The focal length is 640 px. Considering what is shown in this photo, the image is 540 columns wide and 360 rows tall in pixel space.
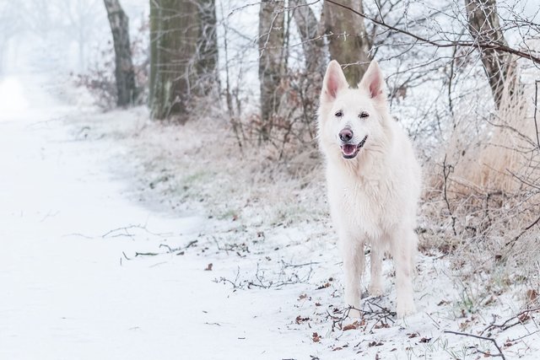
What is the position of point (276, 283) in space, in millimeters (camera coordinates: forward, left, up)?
(4898, -48, -794)

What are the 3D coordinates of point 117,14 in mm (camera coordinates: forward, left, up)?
(22047, 5241, 5691)

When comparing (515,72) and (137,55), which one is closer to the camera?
(515,72)

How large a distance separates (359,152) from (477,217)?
4.85ft

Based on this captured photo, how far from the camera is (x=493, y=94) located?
602cm

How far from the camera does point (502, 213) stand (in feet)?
14.6

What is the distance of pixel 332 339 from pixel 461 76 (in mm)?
5376

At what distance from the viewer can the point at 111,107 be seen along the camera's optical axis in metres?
23.8

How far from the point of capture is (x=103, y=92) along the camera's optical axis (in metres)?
24.8

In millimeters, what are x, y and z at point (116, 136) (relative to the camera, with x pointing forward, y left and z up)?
(15492, 3724, 1061)

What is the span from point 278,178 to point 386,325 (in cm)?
478

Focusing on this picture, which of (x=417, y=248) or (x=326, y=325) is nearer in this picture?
(x=326, y=325)

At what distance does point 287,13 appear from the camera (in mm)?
9891

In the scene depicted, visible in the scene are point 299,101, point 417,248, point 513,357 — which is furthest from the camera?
point 299,101

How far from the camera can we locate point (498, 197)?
500cm

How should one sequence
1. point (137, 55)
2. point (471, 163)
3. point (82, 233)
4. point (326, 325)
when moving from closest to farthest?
point (326, 325)
point (471, 163)
point (82, 233)
point (137, 55)

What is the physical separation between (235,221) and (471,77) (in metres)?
3.22

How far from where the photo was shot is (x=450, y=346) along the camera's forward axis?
2998mm

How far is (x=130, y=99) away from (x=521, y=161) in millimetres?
19345

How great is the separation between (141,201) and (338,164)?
5.14 metres

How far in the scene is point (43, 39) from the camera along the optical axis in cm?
7450

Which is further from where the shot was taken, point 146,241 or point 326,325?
point 146,241

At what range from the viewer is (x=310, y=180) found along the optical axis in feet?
26.2
